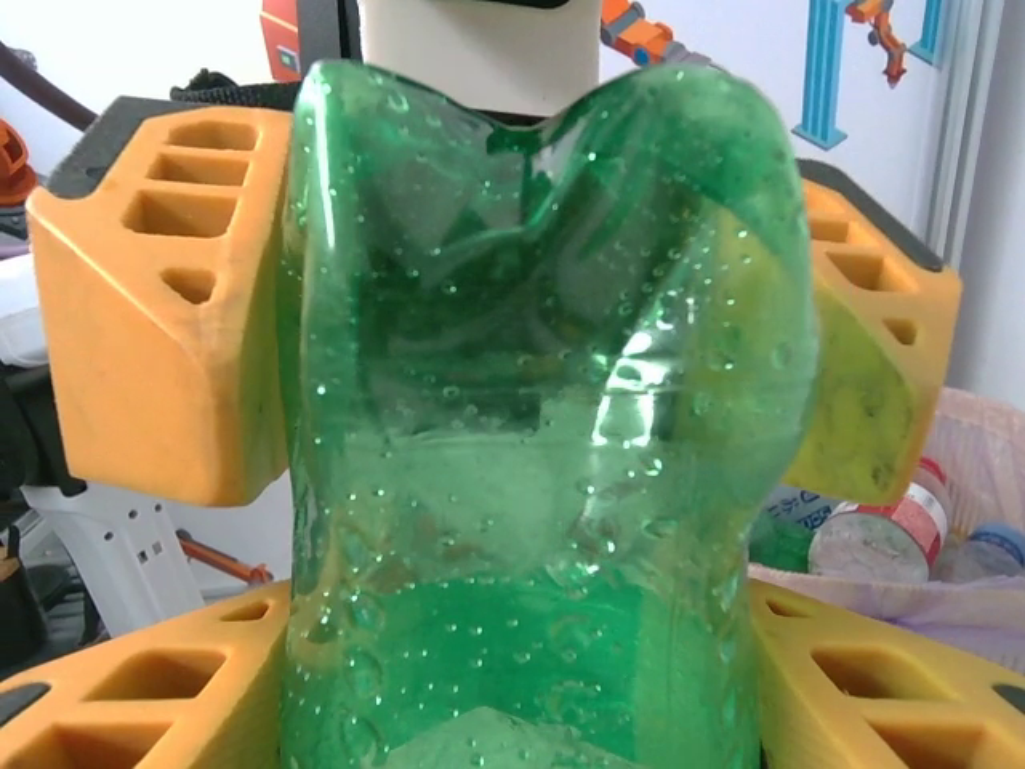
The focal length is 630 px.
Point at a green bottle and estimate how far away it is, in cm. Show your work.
Position in the image: (546, 327)
Endpoints: (287, 415), (804, 415)
Span in pixels = 804 - 287 = 517 px
Actual span: about 5.2 cm
Distance from the camera = focal length * actual span / span in pixels = 630 * 5.2 / 517 = 6.3 cm
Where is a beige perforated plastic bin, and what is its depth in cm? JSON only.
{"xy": [977, 441], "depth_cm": 44.9}
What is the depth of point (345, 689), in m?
0.060
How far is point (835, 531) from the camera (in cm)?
37.0
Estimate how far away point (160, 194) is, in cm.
7.4
